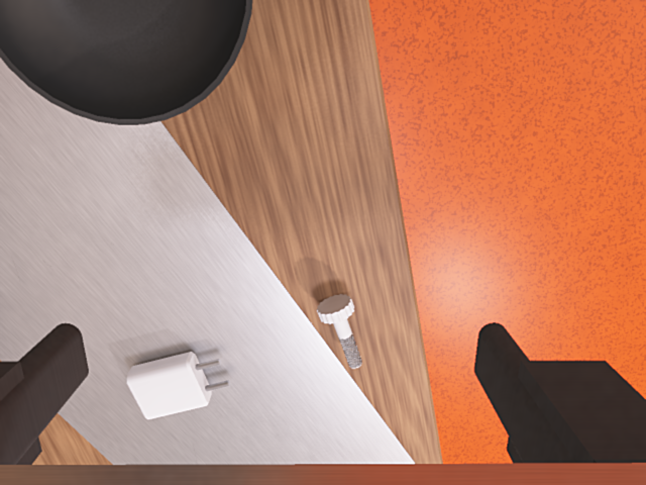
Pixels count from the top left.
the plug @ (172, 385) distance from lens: 12.3in
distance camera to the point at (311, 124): 10.5in
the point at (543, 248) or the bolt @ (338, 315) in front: The bolt @ (338, 315)
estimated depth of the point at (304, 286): 12.1in
